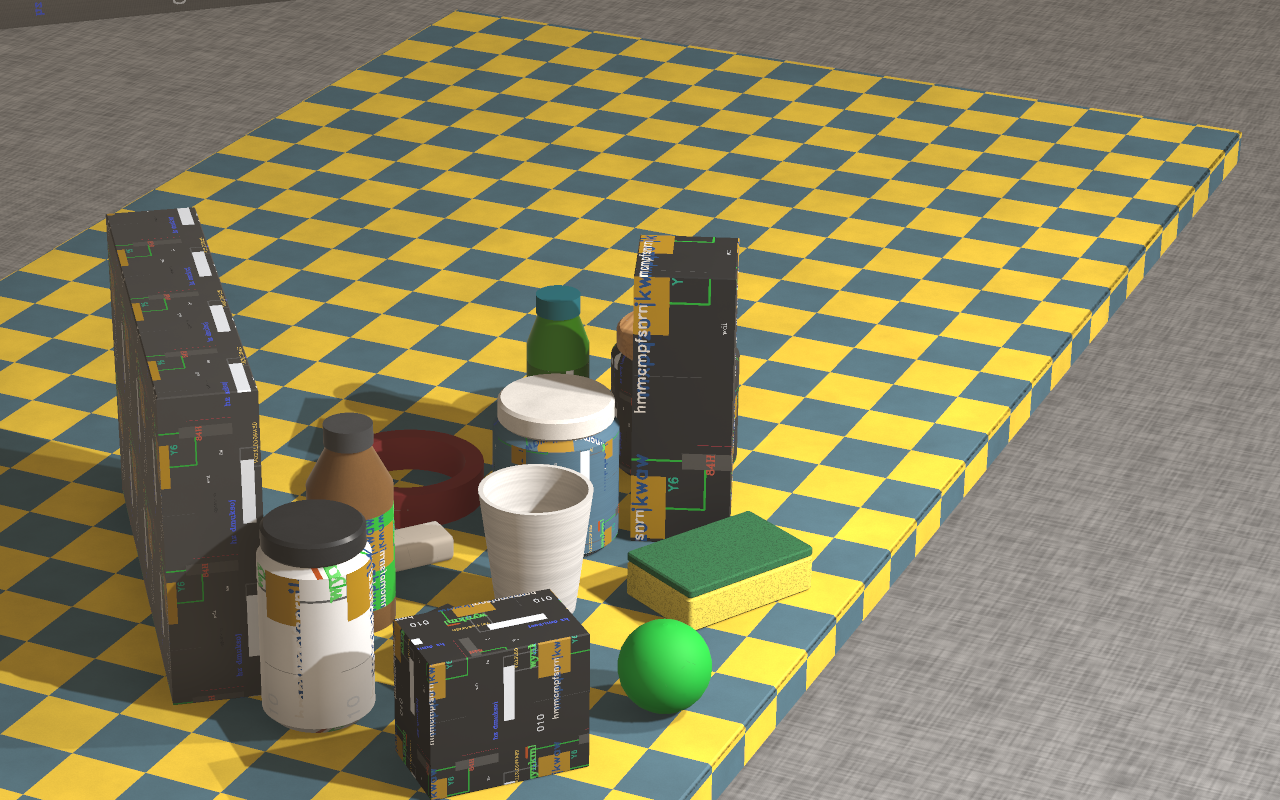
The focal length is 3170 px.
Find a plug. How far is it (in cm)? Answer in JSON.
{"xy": [422, 545], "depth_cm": 199.9}
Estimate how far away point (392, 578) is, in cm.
192.8
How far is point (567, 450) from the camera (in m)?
1.979
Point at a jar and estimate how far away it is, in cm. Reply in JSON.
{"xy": [315, 615], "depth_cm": 178.1}
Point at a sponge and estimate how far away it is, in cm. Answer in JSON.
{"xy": [719, 570], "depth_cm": 194.3}
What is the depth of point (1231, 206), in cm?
450.4
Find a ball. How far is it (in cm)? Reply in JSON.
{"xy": [664, 666], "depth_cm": 181.2}
